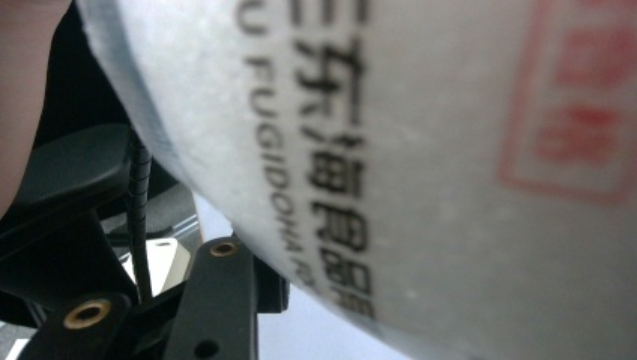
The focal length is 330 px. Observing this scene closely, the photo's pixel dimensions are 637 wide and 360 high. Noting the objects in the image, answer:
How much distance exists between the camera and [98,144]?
0.826ft

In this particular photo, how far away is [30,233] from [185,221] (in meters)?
1.05

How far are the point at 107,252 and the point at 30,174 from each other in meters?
0.09

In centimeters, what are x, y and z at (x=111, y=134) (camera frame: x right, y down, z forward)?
(-16.5, -3.6, 26.1)

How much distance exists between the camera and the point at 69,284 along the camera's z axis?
0.28 metres

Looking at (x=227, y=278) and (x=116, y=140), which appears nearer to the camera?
(x=227, y=278)

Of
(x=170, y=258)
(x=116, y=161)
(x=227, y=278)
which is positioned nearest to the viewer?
(x=227, y=278)

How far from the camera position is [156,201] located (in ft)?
4.32

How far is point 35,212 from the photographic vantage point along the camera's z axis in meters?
0.22

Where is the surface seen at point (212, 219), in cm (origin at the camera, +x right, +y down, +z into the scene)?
(-9.1, 3.5, 28.3)

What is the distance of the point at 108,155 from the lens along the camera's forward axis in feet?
0.78

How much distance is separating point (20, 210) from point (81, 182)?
0.136 ft

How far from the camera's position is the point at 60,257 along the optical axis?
257mm

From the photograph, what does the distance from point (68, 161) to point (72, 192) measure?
0.04m

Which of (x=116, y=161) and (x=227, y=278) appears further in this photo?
(x=116, y=161)

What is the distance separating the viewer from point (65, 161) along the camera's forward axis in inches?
9.53

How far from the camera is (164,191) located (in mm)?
1291
